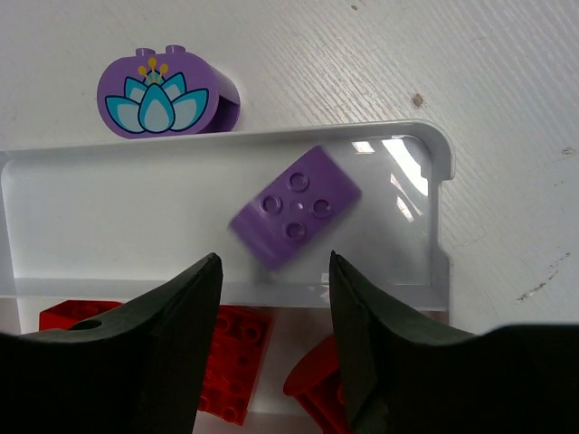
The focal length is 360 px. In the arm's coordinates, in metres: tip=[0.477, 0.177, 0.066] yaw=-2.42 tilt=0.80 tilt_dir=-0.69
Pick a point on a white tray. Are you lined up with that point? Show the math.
White tray: pixel (103, 221)
Where the gripper would land if lowered straight down: (285, 251)
Error right in the image ≈ -0.115 m
Error up in the image ≈ 0.011 m
Image right, in the arm's axes = (cos(yaw), sin(yaw)) = (cos(-2.42), sin(-2.42)) = (-0.751, -0.661)
Image up, in the arm's axes = (-sin(yaw), cos(yaw)) = (0.661, -0.751)
Move = error right × image right + error up × image up = -0.115 × (-0.751, -0.661) + 0.011 × (0.661, -0.751) = (0.094, 0.068) m
Target = tip + move = (0.477, 0.177) + (0.094, 0.068) = (0.571, 0.245) m
Length of the move = √(0.094² + 0.068²) = 0.116 m
Lined up (within 0.02 m)? 0.116 ≥ 0.02, so no
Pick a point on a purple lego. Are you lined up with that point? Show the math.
Purple lego: pixel (312, 192)
Where the gripper would land if lowered straight down: (285, 251)
Error right in the image ≈ 0.014 m
Error up in the image ≈ 0.029 m
Image right, in the arm's axes = (cos(yaw), sin(yaw)) = (cos(-2.42), sin(-2.42)) = (-0.751, -0.661)
Image up, in the arm's axes = (-sin(yaw), cos(yaw)) = (0.661, -0.751)
Move = error right × image right + error up × image up = 0.014 × (-0.751, -0.661) + 0.029 × (0.661, -0.751) = (0.009, -0.031) m
Target = tip + move = (0.477, 0.177) + (0.009, -0.031) = (0.486, 0.146) m
Length of the move = √(0.009² + (-0.031)²) = 0.032 m
Lined up (within 0.02 m)? 0.032 ≥ 0.02, so no
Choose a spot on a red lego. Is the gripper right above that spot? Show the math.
Red lego: pixel (242, 330)
Where the gripper would land if lowered straight down: (285, 251)
Error right in the image ≈ -0.023 m
Error up in the image ≈ -0.043 m
Image right, in the arm's axes = (cos(yaw), sin(yaw)) = (cos(-2.42), sin(-2.42)) = (-0.751, -0.661)
Image up, in the arm's axes = (-sin(yaw), cos(yaw)) = (0.661, -0.751)
Move = error right × image right + error up × image up = -0.023 × (-0.751, -0.661) + (-0.043) × (0.661, -0.751) = (-0.011, 0.047) m
Target = tip + move = (0.477, 0.177) + (-0.011, 0.047) = (0.466, 0.224) m
Length of the move = √((-0.011)² + 0.047²) = 0.048 m
Lined up (within 0.02 m)? 0.048 ≥ 0.02, so no
